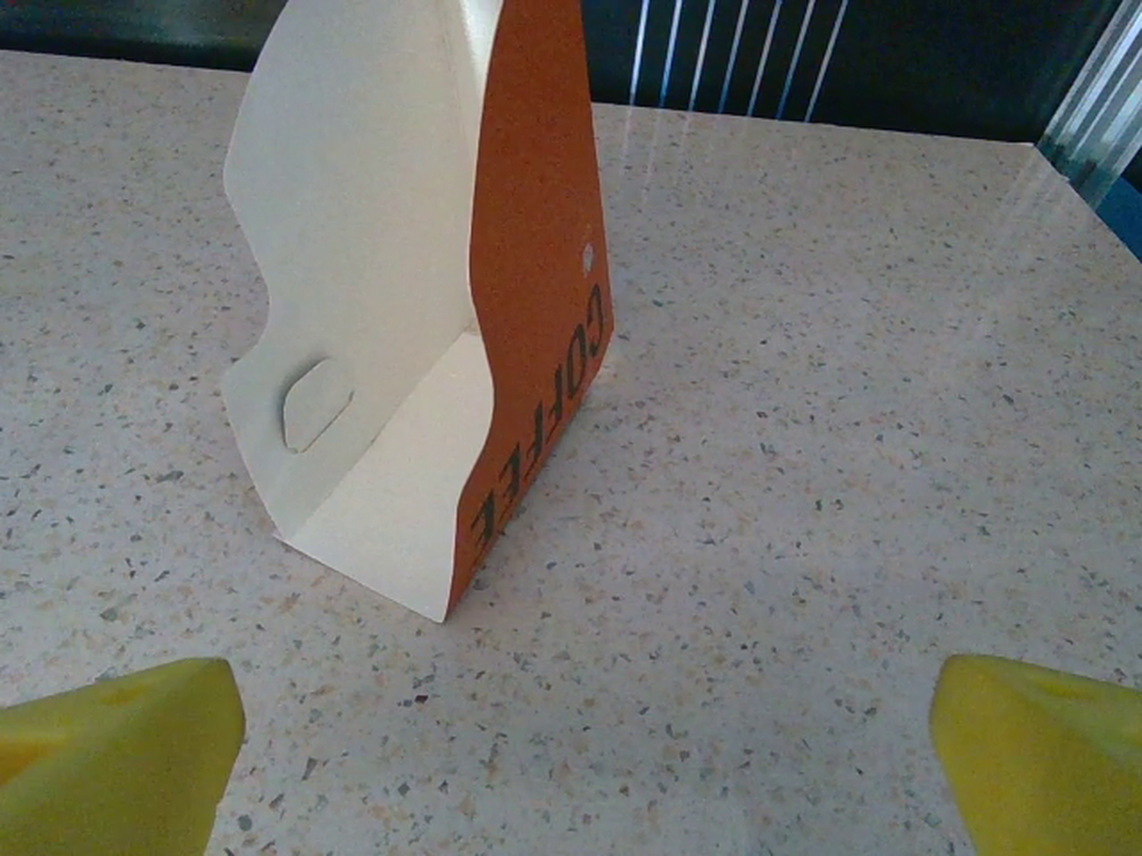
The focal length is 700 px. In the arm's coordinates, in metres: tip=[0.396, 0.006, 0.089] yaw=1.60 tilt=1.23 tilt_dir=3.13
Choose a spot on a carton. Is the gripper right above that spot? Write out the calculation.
Carton: pixel (384, 268)
Spot straight below the gripper: (546, 847)
Error right in the picture ≈ -0.054 m
Error up in the picture ≈ 0.137 m
Picture right, in the arm's axes = (cos(yaw), sin(yaw)) = (cos(1.60), sin(1.60)) = (-0.029, 1.000)
Picture up, in the arm's axes = (-sin(yaw), cos(yaw)) = (-1.000, -0.029)
Move = error right · picture right + error up · picture up = -0.054 · (-0.029, 1.000) + 0.137 · (-1.000, -0.029) = (-0.135, -0.058) m
Goal = tip + move = (0.396, 0.006) + (-0.135, -0.058) = (0.261, -0.052) m
Length of the move = √((-0.135)² + (-0.058)²) = 0.147 m
Lined up (within 0.02 m)? 0.147 ≥ 0.02, so no
